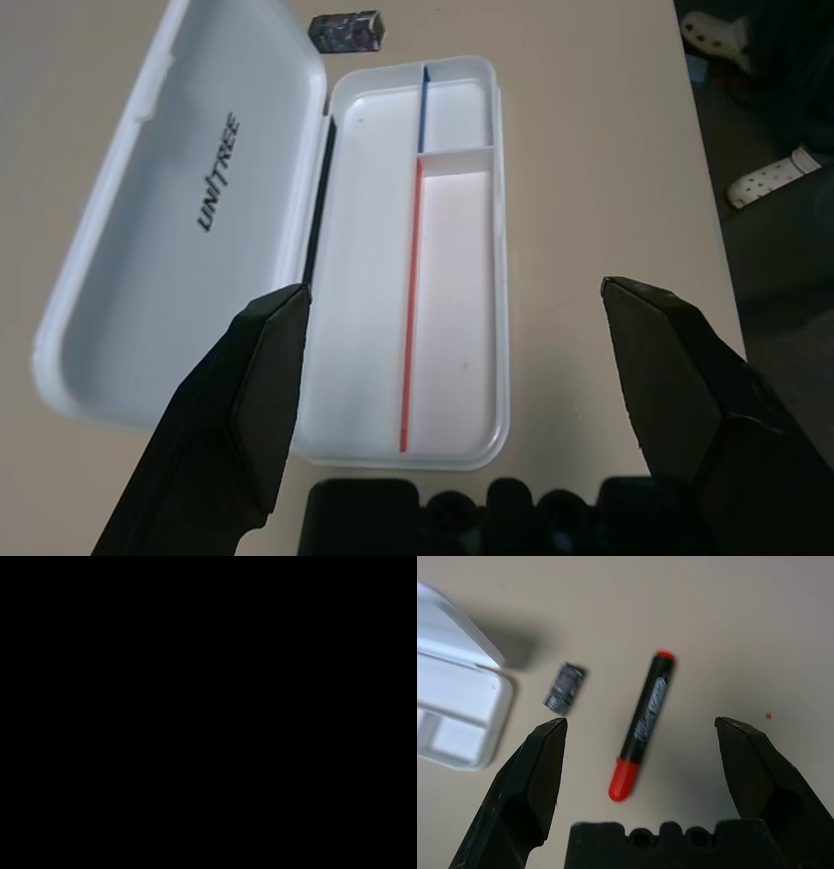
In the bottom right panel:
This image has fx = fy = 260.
Prompt: width of the marker at (641, 726)? I need it in cm. Format: JSON
Response: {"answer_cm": 1.9}

Prompt: what is distance of the marker at (641, 726) to the camera
I need it in cm. Format: JSON
Response: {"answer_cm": 20.2}

Prompt: What is the longest dimension of the marker at (641, 726)? I need it in cm. Format: JSON
Response: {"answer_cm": 12.7}

